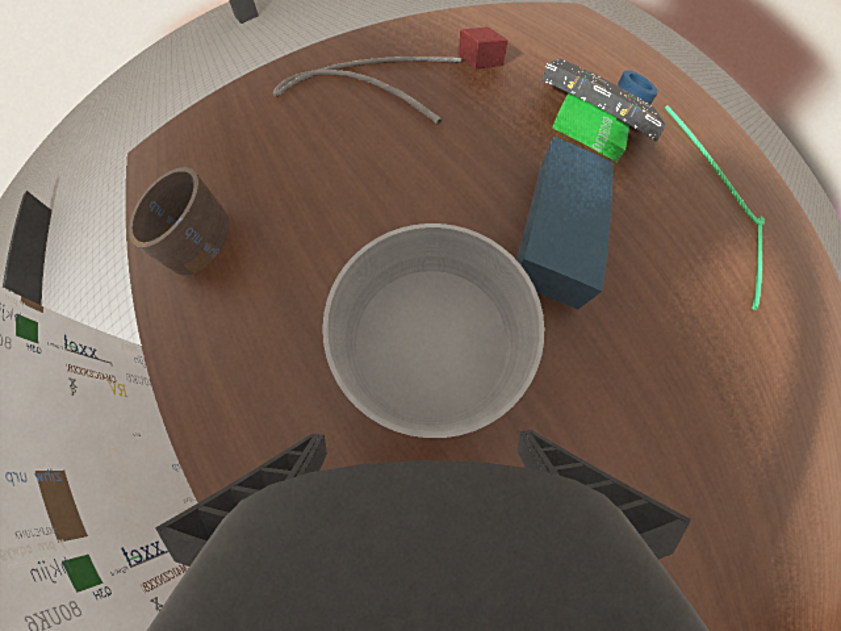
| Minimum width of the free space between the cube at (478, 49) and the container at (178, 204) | 10.8 inches |
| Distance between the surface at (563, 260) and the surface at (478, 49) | 9.6 inches |
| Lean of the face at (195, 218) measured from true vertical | 1 degree |
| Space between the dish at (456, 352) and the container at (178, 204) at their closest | 4.5 inches |
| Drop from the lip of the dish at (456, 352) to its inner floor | 1.6 inches |
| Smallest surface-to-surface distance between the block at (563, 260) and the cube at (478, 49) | 5.7 inches |
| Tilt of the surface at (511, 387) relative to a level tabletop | 85 degrees |
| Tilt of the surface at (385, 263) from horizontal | 82 degrees |
